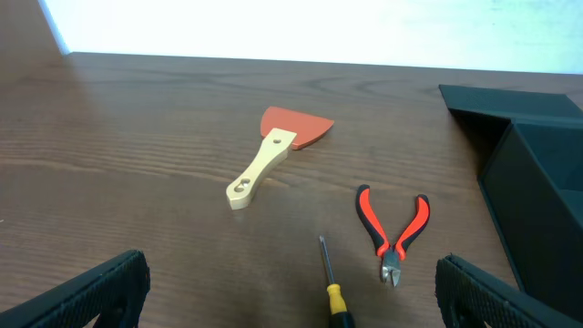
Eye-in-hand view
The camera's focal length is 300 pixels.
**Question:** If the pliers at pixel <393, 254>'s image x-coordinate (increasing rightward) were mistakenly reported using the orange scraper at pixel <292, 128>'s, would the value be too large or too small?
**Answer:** Too small

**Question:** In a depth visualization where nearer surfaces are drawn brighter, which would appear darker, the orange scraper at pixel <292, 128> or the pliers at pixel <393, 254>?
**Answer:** The orange scraper

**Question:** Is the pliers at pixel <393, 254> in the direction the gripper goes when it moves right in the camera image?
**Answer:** Yes

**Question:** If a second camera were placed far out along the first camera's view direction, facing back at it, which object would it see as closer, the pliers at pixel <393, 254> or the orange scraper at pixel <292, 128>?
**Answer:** The orange scraper

